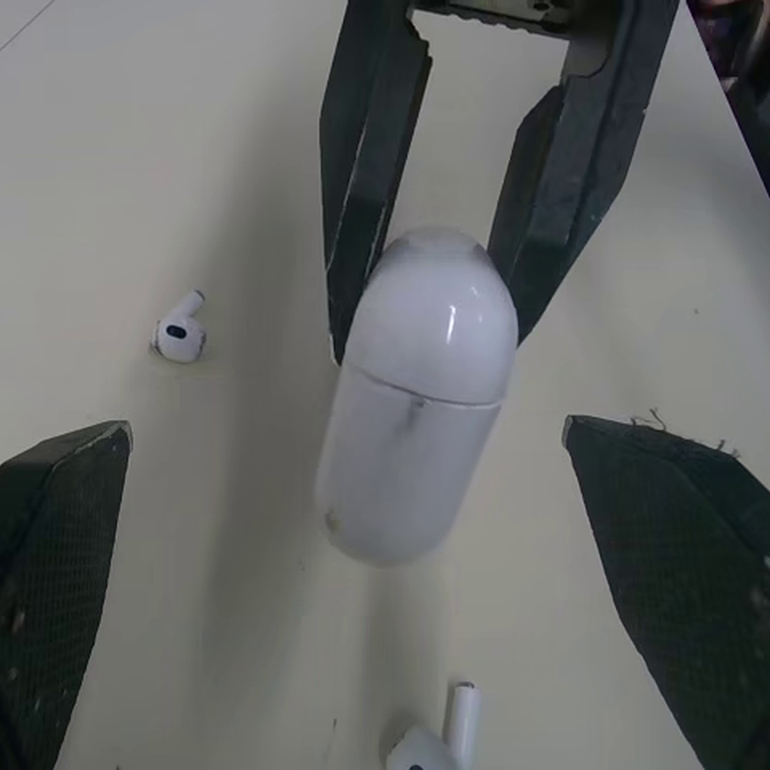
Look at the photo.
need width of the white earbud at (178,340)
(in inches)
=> 0.6 inches
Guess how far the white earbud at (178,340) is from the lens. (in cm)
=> 19.9 centimetres
